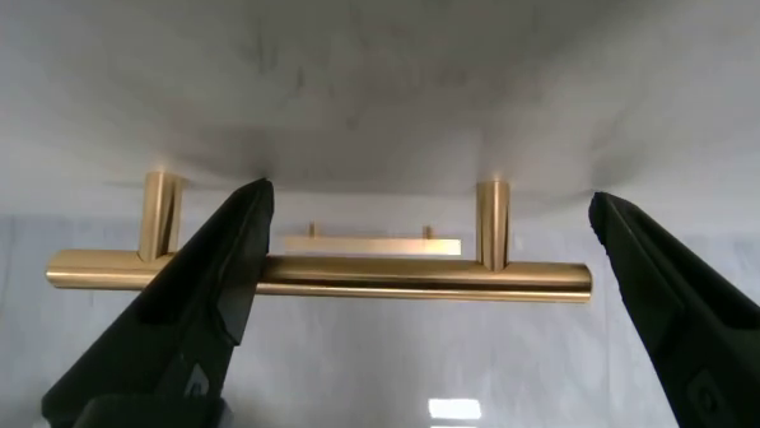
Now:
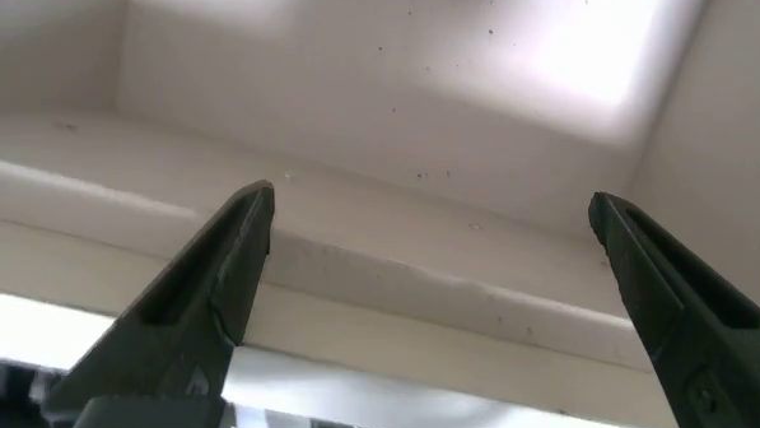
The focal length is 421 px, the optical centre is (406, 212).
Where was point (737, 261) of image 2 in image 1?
out of view
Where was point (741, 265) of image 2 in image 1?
out of view
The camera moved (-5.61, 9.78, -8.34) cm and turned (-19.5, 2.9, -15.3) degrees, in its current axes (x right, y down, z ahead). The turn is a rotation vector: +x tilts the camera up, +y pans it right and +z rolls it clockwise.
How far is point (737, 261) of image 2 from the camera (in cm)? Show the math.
Same point in image 1: out of view, so can't triangulate
Depth ≈ 17.6 cm
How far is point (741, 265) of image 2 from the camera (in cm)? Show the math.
Same point in image 1: out of view, so can't triangulate
Depth ≈ 17.4 cm
